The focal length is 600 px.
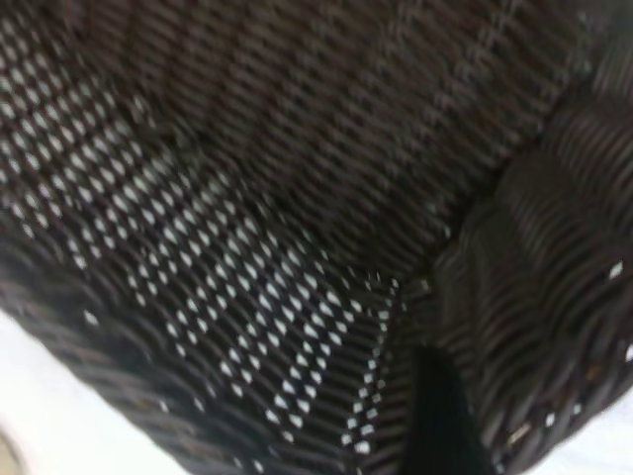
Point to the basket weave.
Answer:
[247, 247]

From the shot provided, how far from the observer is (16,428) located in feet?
1.238

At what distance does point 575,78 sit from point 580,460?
0.479 feet

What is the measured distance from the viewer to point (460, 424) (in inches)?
3.75

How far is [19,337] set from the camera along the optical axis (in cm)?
34.6

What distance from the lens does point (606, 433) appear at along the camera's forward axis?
0.228 metres

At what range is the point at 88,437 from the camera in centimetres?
35.1

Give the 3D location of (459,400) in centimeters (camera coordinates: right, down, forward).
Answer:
(2.5, 2.7, 10.2)

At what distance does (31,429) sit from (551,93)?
0.346 m

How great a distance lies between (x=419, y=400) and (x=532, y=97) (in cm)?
12.7

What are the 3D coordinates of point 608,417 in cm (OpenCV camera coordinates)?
(11.1, 6.5, 22.6)

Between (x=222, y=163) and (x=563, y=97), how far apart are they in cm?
12.9

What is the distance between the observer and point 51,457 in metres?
0.372

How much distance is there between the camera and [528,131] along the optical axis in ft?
0.644

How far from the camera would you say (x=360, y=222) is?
0.758 feet
